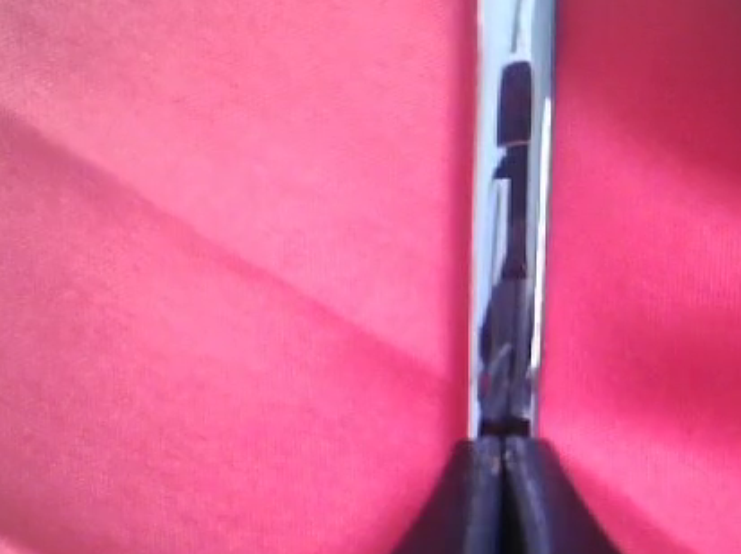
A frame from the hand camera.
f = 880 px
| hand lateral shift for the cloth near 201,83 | left 4.2 centimeters |
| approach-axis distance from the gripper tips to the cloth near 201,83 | 2.0 centimeters |
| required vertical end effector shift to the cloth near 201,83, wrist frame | up 5.3 centimeters |
